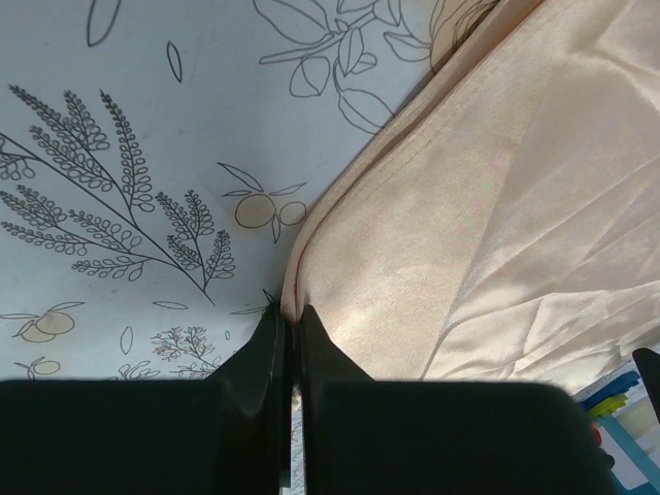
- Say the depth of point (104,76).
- 7.5 centimetres
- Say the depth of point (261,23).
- 8.0 centimetres
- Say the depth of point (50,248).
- 9.4 centimetres
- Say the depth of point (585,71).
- 12.6 centimetres
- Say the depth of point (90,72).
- 7.3 centimetres
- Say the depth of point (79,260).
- 10.0 centimetres
